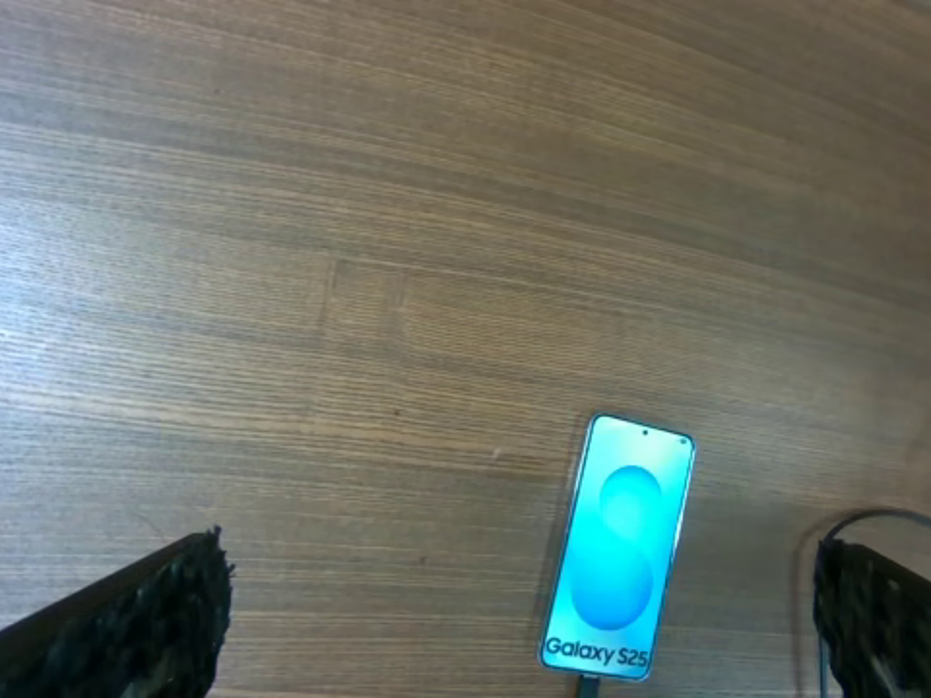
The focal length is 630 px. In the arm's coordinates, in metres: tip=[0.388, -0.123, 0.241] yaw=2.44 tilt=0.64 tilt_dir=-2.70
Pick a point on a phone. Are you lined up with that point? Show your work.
Phone: pixel (635, 472)
Going straight down, the gripper lands at: (391, 463)
Error right in the picture ~ 0.141 m
Error up in the picture ~ -0.005 m
Picture right, in the arm's axes = (cos(yaw), sin(yaw)) = (cos(2.44), sin(2.44)) = (-0.764, 0.645)
Picture up, in the arm's axes = (-sin(yaw), cos(yaw)) = (-0.645, -0.764)
Move = error right * picture right + error up * picture up = 0.141 * (-0.764, 0.645) + (-0.005) * (-0.645, -0.764) = (-0.104, 0.095) m
Target = tip + move = (0.388, -0.123) + (-0.104, 0.095) = (0.284, -0.028) m
Length of the move = sqrt((-0.104)**2 + 0.095**2) = 0.141 m
Lined up (within 0.02 m)? 0.141 >= 0.02, so no
